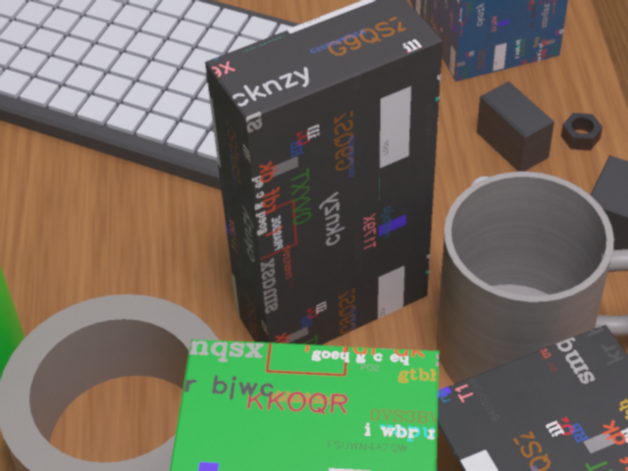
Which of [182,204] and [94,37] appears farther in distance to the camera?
[94,37]

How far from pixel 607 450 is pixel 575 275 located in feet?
0.477

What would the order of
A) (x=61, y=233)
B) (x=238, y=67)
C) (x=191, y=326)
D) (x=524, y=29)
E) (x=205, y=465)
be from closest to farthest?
(x=205, y=465), (x=238, y=67), (x=191, y=326), (x=61, y=233), (x=524, y=29)

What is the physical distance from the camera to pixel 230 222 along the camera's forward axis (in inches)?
24.07

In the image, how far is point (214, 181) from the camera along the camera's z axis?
725 mm

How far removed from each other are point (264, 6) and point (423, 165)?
0.874 feet

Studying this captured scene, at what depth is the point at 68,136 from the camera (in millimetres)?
752

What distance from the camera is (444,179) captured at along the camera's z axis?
73.2 cm

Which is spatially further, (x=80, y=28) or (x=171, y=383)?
(x=80, y=28)

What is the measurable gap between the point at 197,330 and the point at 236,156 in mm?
99

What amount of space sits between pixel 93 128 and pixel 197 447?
1.133 feet

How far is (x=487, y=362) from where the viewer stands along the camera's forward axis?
2.013 feet

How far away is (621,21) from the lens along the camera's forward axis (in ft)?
7.121

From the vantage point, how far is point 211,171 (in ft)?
2.369

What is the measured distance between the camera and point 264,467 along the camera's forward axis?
0.432 m

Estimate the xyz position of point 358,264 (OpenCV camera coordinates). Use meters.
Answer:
(0.021, 0.014, 0.629)

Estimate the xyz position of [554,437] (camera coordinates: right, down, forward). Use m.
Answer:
(0.094, 0.079, 0.520)
